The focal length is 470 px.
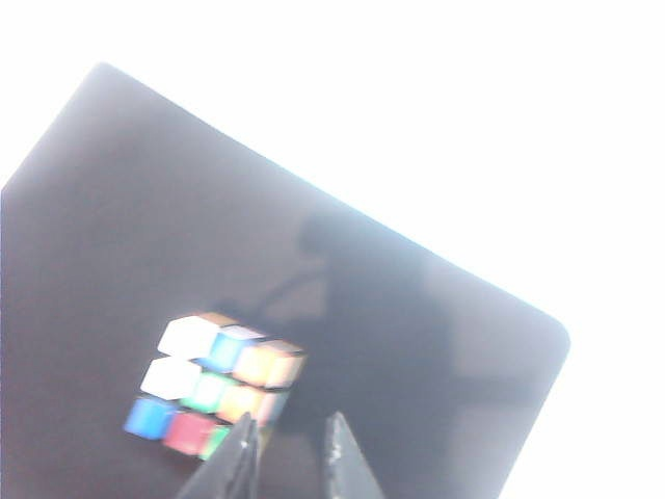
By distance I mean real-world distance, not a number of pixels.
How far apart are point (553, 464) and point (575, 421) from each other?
0.091 ft

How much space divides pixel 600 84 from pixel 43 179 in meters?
0.358

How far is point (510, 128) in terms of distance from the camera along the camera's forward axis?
0.303 metres

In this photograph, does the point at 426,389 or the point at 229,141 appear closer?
the point at 426,389

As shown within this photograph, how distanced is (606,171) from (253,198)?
0.223 m

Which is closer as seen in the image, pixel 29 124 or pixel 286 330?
pixel 286 330

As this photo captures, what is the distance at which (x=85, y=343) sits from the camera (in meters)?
0.278

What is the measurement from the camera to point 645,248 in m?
0.293

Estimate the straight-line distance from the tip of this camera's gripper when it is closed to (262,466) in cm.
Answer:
19.5

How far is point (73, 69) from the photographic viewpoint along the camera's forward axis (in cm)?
30.7

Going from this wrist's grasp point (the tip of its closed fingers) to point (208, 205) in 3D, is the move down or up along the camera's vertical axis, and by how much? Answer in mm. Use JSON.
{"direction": "up", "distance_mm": 64}

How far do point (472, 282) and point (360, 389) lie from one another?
0.093m

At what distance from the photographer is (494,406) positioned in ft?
0.902

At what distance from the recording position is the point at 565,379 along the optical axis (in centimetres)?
28.1

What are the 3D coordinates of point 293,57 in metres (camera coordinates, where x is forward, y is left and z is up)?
(0.309, 0.029, 0.124)

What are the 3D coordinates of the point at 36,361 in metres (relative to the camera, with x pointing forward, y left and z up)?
(0.276, 0.175, -0.066)

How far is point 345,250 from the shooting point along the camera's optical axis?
0.288m

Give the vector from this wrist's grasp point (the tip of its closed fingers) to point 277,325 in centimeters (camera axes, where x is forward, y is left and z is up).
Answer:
(18.5, 2.7, -0.9)

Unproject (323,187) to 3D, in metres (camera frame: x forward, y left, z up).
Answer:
(0.295, 0.009, 0.038)

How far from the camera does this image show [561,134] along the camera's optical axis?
0.303 metres

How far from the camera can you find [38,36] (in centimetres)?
31.0

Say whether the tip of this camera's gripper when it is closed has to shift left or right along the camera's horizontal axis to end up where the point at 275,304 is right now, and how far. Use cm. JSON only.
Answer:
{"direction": "left", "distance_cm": 2.9}

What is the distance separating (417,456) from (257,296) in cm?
13.0

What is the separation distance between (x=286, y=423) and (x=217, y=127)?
7.30 inches
